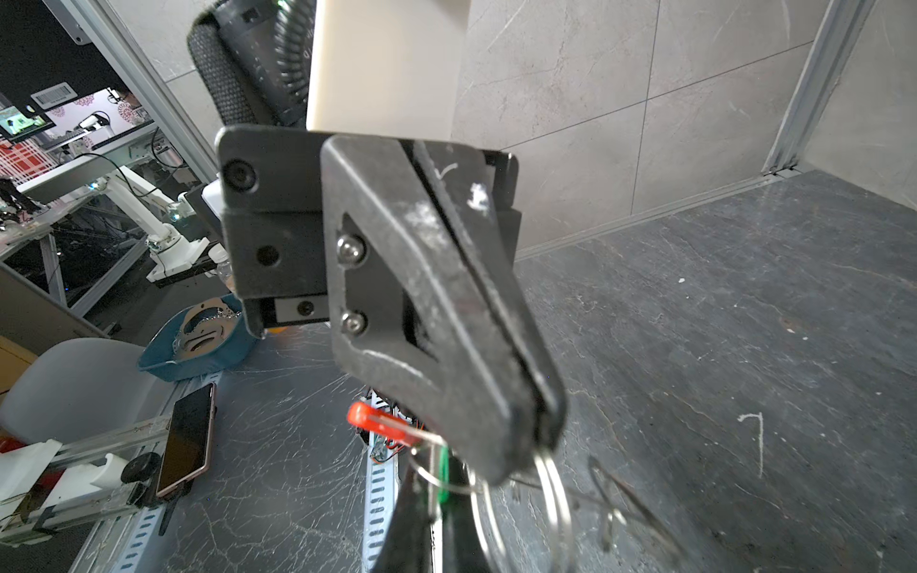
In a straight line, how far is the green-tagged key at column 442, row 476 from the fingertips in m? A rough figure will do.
0.02
